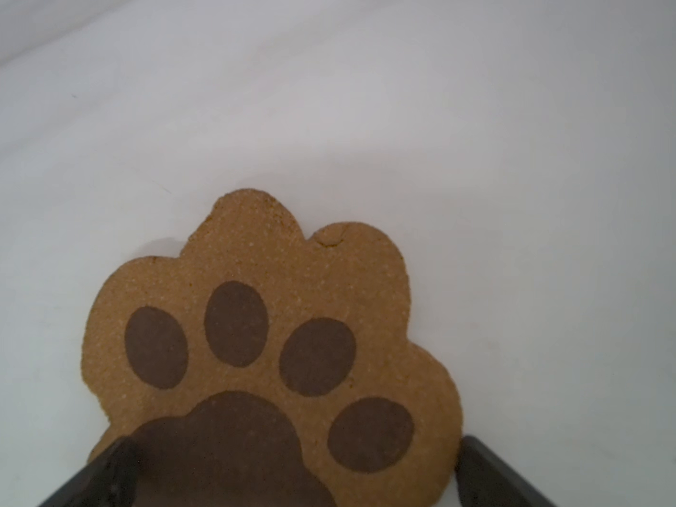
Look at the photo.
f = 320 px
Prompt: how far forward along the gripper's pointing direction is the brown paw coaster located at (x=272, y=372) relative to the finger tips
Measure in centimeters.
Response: Close to 1.1 centimeters.

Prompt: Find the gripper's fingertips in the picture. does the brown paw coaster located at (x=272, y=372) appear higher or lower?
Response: In the picture, the brown paw coaster located at (x=272, y=372) appears higher than the gripper's fingertips.

